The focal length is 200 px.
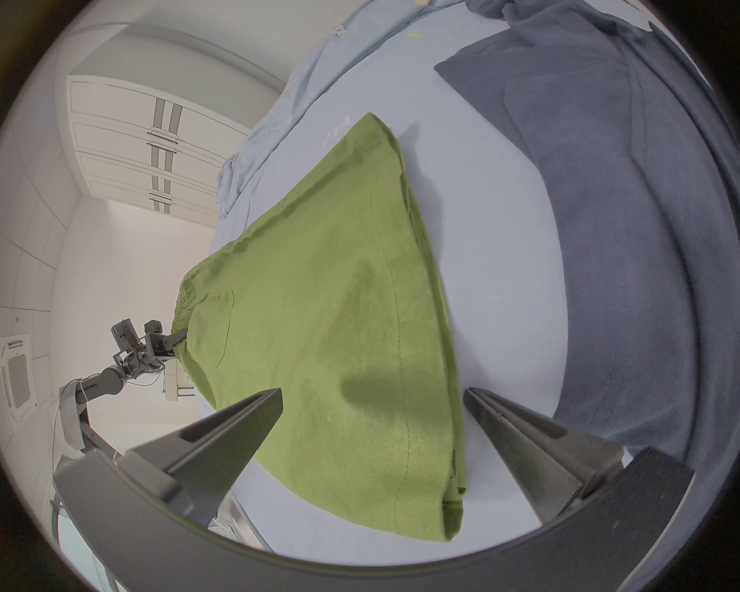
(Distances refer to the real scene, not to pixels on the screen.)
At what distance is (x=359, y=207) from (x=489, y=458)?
0.15 meters

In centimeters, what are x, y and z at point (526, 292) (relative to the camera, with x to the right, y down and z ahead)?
(6.7, -0.2, 7.2)

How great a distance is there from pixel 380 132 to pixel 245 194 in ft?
1.99

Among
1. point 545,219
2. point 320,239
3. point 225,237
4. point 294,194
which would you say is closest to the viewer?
point 545,219

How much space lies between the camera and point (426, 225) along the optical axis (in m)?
0.11

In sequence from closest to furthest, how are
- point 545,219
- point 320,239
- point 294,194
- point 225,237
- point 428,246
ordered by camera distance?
point 545,219
point 428,246
point 320,239
point 294,194
point 225,237

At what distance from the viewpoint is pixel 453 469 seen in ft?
0.23

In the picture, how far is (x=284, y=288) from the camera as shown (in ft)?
0.53

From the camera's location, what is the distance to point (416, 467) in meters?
0.07

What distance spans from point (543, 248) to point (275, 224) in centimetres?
22.3

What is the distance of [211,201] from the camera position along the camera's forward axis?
4.600 feet

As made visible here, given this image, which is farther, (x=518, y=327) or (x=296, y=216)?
(x=296, y=216)

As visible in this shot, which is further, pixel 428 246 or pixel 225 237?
pixel 225 237

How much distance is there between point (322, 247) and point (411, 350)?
0.292ft

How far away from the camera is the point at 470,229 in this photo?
0.304ft

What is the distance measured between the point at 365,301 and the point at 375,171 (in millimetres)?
89

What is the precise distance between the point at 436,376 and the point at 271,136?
653mm

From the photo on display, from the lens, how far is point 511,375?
2.75 inches

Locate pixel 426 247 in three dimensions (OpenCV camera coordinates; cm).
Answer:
(3.1, -2.6, 10.4)

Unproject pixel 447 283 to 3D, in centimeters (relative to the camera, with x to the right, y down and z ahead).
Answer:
(4.0, -0.7, 9.7)

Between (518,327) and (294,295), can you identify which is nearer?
(518,327)

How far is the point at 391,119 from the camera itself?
146mm

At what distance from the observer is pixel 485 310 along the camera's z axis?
0.08 m
